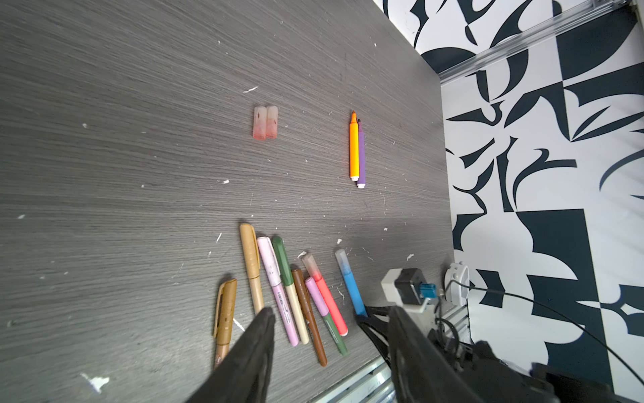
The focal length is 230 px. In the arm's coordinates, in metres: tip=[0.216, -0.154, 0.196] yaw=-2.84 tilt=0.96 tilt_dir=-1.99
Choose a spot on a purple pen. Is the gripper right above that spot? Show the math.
Purple pen: at (361, 157)
Spot straight below the gripper: (199, 275)
Offset right in the picture: about 0.243 m
Offset up in the picture: about 0.169 m
Picture right, in the arm's axes = (cos(yaw), sin(yaw)) = (cos(-2.84), sin(-2.84)) = (-0.955, -0.297)
Picture up, in the arm's axes = (-sin(yaw), cos(yaw)) = (0.297, -0.955)
Move = offset right * picture right + offset up * picture up = 0.243 * (-0.955, -0.297) + 0.169 * (0.297, -0.955) = (-0.182, -0.234) m
Target = tip + move = (0.216, -0.154) + (-0.182, -0.234) = (0.034, -0.388) m
Distance to move = sqrt((-0.182)^2 + (-0.234)^2) = 0.296 m
Lined up (within 0.02 m)? 0.296 >= 0.02, so no
